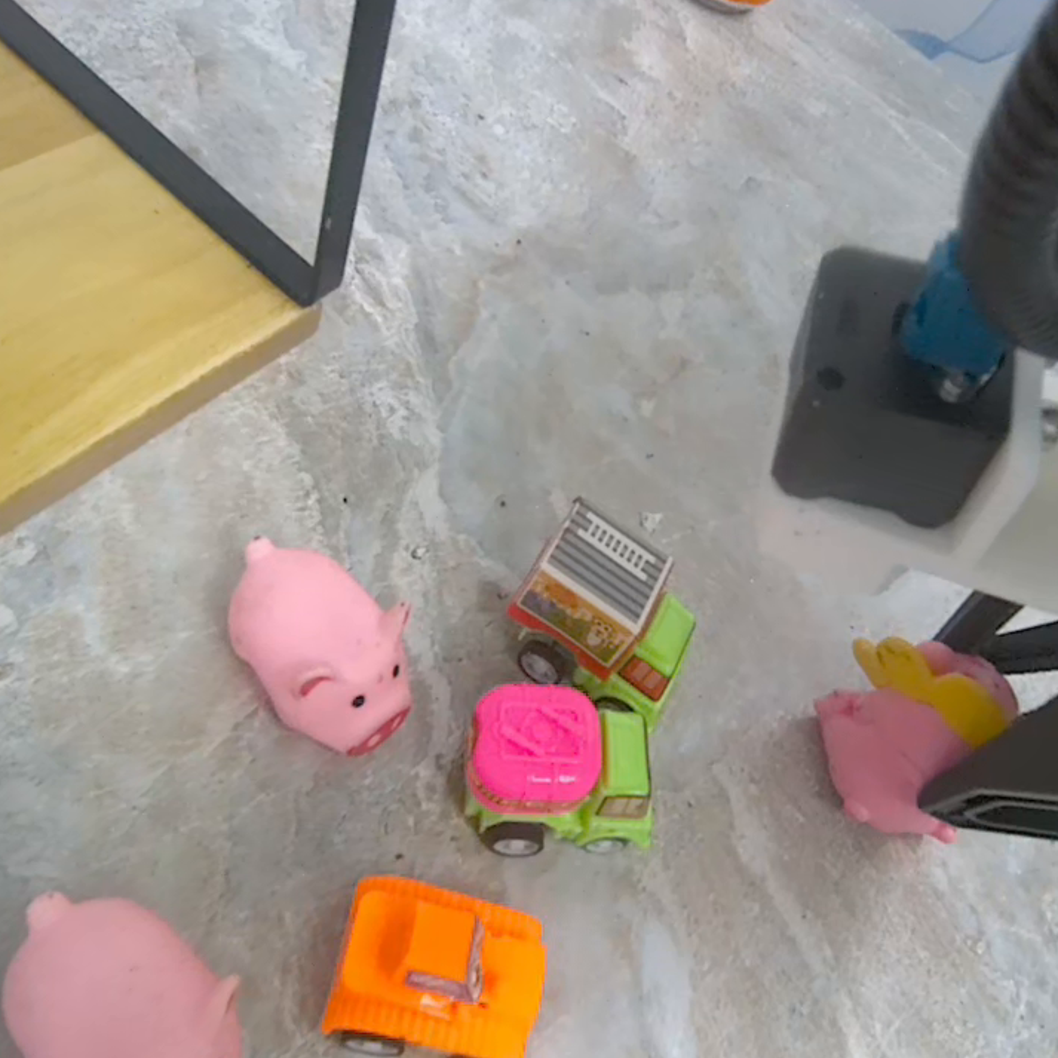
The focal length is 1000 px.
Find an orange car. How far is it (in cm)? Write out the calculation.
Pixel: (438, 984)
Endpoints: (343, 955), (538, 1005)
Apparent size = √((538 - 343)² + (1005 - 955)²) = 201 px
Actual size ≈ 4.0 cm
Depth = focal length × actual size / apparent size = 1000 × 4.0 / 201 = 19.9 cm
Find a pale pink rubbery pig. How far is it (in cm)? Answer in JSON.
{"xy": [120, 1008], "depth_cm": 17.3}
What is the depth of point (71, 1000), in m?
0.171
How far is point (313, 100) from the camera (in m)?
0.341
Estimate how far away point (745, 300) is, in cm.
37.8
